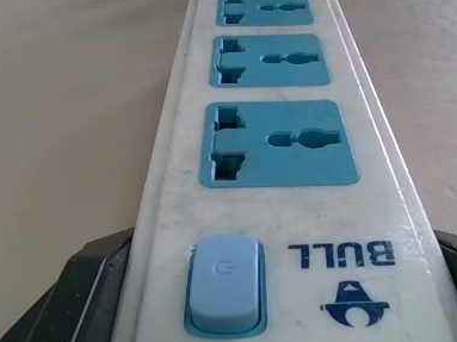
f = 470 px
Measured across, the blue switch comes to 0.012 m.
The actual distance between the blue switch located at [227, 284] and the power strip located at [294, 337] is close to 0.013 m.
